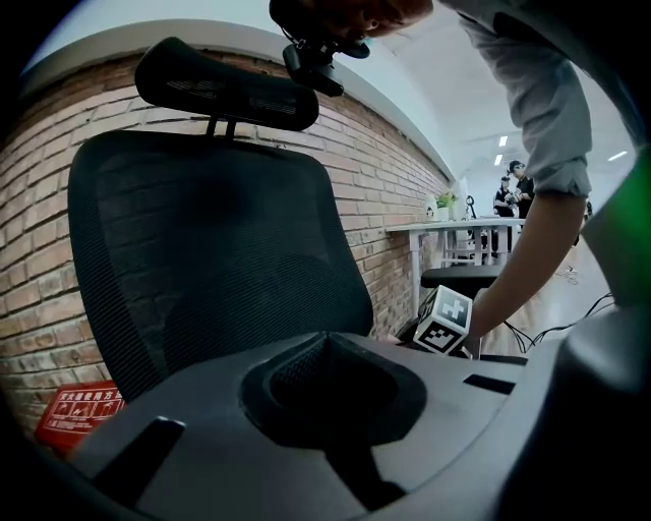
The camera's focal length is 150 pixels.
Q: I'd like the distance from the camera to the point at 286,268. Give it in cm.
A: 26.0
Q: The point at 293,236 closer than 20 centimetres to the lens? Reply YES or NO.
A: NO
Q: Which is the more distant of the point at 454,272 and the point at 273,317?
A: point at 454,272
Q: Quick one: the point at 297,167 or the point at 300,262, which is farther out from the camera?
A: point at 297,167
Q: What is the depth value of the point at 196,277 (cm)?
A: 16.8
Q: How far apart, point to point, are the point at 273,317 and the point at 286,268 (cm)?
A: 8.7
